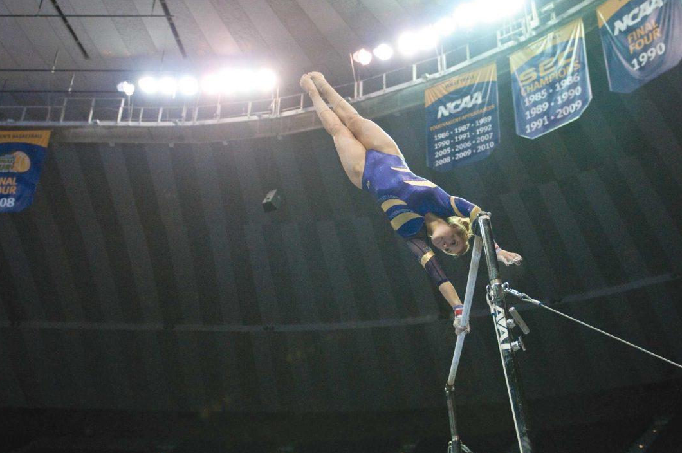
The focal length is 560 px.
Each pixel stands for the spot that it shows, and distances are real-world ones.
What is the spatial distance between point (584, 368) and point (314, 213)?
9.06m

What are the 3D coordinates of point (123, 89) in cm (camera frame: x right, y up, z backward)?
(-667, 421, -1758)

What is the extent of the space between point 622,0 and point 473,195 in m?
5.68

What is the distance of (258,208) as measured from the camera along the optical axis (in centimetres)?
1675

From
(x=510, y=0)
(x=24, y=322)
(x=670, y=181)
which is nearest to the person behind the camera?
(x=670, y=181)

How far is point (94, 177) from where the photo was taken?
56.2 feet

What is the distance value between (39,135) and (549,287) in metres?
14.8

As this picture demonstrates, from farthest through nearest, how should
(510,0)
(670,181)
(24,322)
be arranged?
(24,322) > (510,0) > (670,181)

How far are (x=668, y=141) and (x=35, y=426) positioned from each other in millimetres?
21849

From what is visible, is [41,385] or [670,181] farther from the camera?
[41,385]

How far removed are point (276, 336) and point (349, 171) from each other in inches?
518

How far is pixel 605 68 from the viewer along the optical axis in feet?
41.2

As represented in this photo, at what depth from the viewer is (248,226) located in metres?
17.0

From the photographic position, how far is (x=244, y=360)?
18.6 metres

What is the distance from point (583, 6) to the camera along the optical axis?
39.2ft

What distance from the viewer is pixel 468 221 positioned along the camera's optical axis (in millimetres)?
5023

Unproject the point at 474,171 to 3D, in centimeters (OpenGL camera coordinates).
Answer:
(350, 144, -1469)

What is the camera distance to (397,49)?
1793 centimetres

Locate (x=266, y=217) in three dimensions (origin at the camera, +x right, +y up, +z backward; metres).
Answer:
(-2.23, 0.26, -16.88)

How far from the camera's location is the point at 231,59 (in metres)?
20.2

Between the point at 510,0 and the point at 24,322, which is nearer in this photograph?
the point at 510,0

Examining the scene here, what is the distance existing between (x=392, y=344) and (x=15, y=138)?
12335 millimetres

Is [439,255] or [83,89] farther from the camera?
[83,89]
